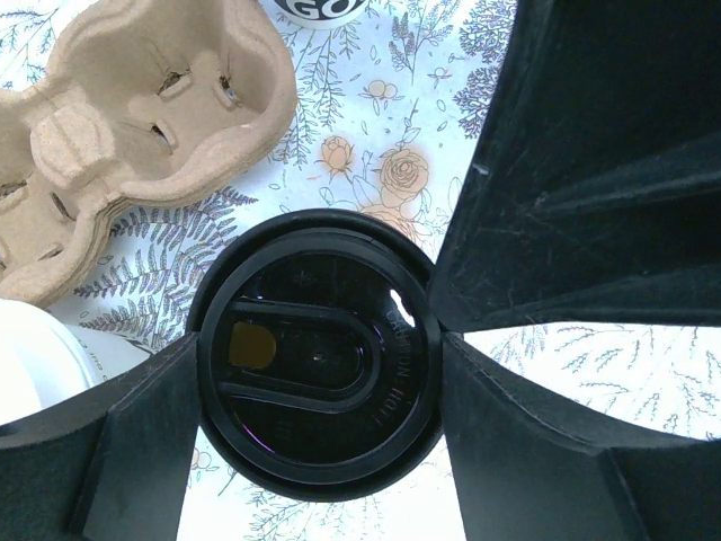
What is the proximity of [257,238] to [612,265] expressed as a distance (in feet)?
0.322

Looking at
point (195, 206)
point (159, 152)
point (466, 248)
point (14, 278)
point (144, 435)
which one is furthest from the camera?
point (195, 206)

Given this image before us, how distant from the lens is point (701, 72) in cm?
6.9

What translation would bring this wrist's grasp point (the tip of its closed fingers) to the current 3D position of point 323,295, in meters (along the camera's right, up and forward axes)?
(0.001, 0.013, -0.009)

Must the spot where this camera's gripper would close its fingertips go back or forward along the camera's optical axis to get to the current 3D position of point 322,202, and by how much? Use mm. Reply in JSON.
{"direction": "forward", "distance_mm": 121}

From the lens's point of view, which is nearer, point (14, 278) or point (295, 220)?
point (295, 220)

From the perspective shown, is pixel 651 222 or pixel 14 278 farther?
pixel 14 278

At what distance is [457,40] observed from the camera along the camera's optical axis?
0.928 ft

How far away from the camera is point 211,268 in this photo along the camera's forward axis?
0.149 meters

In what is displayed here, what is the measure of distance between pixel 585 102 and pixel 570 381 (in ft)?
0.704

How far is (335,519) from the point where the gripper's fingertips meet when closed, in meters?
0.148

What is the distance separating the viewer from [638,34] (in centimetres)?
6.9

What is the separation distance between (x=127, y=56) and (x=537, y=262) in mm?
233

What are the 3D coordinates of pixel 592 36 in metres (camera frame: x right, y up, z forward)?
(0.033, 0.034, 0.071)

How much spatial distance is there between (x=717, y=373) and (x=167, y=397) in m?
0.282

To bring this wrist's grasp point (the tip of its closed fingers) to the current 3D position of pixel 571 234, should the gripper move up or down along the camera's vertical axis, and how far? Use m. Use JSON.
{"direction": "up", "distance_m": 0.027}

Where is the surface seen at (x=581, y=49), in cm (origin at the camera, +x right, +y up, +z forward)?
(3.2, 3.2, 7.3)

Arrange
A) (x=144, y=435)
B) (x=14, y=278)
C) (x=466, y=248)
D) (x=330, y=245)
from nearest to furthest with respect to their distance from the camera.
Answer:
(x=144, y=435)
(x=466, y=248)
(x=330, y=245)
(x=14, y=278)

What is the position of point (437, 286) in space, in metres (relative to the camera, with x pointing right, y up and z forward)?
(0.017, -0.004, 0.111)

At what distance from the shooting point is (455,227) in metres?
0.101

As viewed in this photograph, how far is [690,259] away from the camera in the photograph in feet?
0.276

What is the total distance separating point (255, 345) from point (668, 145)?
10.9 centimetres

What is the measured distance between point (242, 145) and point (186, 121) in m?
0.068

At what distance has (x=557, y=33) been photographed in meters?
0.072

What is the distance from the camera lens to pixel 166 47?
0.245 meters

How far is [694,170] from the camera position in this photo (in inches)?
2.82

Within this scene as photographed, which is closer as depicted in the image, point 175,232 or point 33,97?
point 33,97
